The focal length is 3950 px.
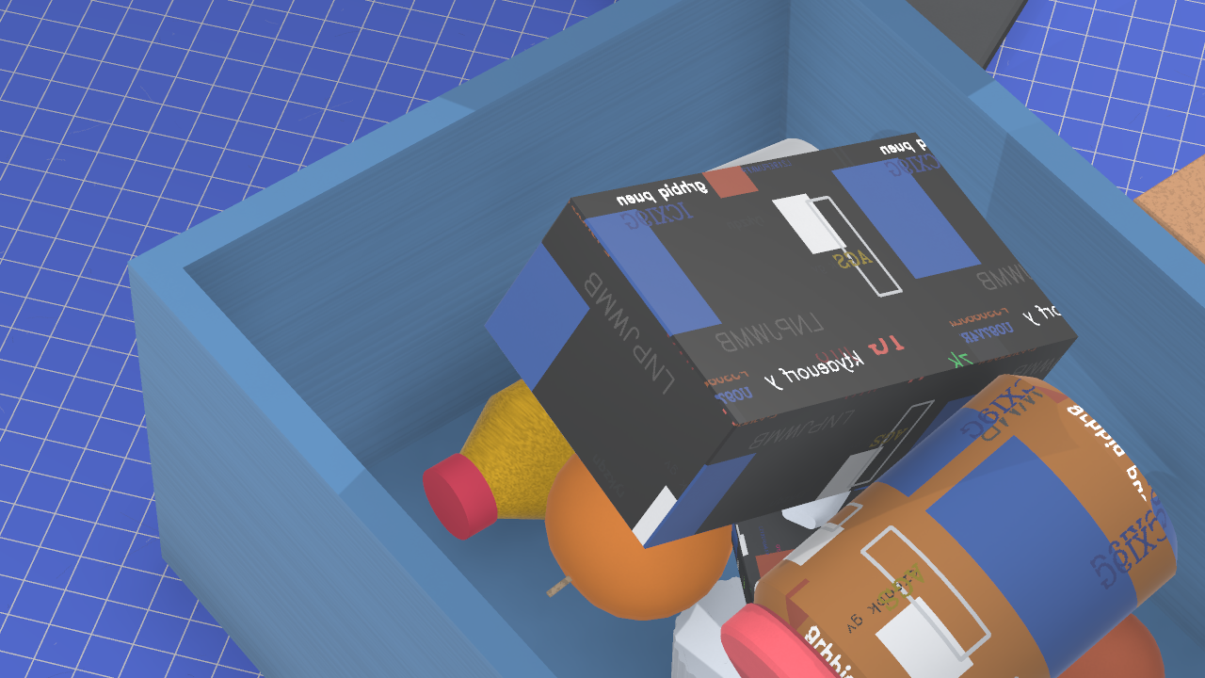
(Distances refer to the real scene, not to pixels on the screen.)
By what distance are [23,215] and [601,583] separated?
13.26 inches

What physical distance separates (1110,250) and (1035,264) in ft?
0.171

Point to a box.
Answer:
(768, 330)

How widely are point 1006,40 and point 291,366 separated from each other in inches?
15.62

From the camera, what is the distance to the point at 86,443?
1.535m

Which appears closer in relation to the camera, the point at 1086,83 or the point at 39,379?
the point at 39,379

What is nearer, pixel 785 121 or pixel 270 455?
pixel 270 455

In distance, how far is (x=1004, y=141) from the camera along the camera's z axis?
141.9 cm

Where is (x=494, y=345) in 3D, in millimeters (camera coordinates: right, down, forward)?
(-42, 2, 1524)

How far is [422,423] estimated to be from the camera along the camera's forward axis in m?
1.527

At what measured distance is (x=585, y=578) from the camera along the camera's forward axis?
55.88 inches

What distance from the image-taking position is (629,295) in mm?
1256

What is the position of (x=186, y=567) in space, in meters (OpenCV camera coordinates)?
(-0.156, 0.086, 1.478)

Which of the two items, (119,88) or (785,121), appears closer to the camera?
(785,121)

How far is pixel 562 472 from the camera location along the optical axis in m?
1.430

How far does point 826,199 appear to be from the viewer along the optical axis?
4.383ft

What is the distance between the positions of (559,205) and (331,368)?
108mm

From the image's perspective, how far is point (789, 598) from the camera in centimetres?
127.2
